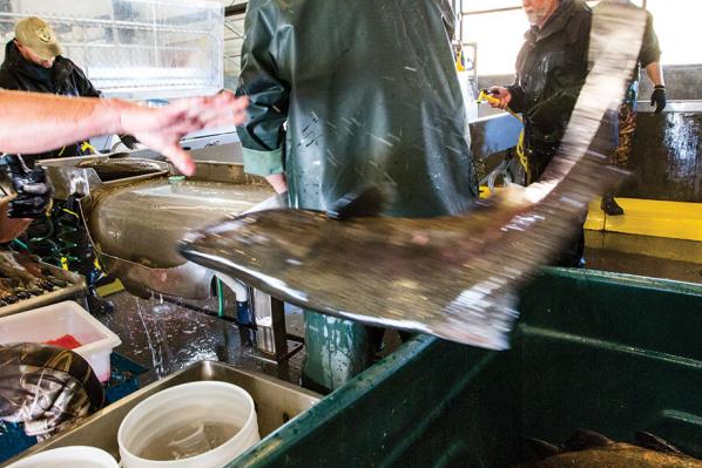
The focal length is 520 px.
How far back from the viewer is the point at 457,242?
1.08 m

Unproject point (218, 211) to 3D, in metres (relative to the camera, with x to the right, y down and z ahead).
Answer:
(-0.64, -0.11, 2.52)

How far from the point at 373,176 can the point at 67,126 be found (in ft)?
3.56

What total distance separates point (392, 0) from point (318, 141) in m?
0.58

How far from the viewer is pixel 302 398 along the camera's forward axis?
1.46 meters

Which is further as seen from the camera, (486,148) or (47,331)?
(486,148)

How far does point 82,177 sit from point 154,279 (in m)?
0.71

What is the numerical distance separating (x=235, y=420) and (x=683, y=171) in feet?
17.1

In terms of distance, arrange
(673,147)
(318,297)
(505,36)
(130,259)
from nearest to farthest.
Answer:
1. (318,297)
2. (130,259)
3. (673,147)
4. (505,36)

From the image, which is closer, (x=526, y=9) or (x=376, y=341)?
(x=376, y=341)

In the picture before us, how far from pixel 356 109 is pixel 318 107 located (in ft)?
0.45

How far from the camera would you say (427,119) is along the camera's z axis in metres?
1.92

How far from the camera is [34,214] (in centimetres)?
199

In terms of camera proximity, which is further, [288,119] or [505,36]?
[505,36]

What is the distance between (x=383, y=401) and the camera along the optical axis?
0.93 m

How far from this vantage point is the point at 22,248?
3.05m

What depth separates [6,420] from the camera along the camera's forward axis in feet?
4.90

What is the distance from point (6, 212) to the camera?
1.93 m

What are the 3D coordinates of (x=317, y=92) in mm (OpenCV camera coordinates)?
(-121, -512, 1854)

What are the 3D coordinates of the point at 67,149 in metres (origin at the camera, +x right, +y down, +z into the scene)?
(-2.11, -0.63, 3.83)

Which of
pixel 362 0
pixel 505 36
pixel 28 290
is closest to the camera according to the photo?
pixel 362 0

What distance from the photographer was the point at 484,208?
133 centimetres

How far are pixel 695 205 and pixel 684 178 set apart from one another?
54cm
